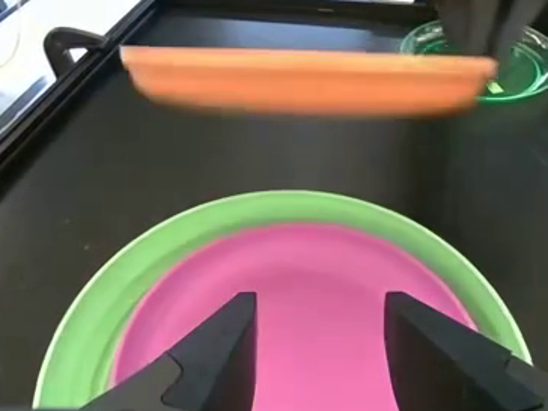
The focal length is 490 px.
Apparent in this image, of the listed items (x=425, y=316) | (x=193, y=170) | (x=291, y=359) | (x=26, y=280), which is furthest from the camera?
(x=193, y=170)

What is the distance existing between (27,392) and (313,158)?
0.277 m

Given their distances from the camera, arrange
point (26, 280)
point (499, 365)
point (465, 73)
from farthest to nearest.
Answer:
point (26, 280)
point (465, 73)
point (499, 365)

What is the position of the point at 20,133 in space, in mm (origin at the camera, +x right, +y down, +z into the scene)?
(-243, -69, 467)

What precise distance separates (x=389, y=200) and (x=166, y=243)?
0.176m

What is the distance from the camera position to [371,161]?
41.7 cm

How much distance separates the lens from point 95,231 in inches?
15.27

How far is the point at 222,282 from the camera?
0.320 meters

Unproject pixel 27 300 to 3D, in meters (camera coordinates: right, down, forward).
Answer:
(-0.177, 0.068, 0.346)

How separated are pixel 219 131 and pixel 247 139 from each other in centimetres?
3.2

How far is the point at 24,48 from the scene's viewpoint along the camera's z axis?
8.186 feet

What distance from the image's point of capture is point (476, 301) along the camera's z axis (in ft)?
0.894

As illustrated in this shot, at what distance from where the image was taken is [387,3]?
0.579 meters

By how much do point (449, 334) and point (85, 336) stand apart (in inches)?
9.50

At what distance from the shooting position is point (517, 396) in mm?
61

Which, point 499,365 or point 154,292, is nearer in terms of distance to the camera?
point 499,365

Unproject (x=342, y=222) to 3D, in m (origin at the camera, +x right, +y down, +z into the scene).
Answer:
(0.045, 0.011, 0.325)

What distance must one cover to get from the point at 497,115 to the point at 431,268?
222 mm

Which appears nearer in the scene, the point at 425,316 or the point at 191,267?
the point at 425,316

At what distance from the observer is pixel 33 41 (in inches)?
99.79

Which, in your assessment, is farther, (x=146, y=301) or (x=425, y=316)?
(x=146, y=301)

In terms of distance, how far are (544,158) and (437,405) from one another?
1.272ft

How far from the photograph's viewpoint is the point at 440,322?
0.286 ft
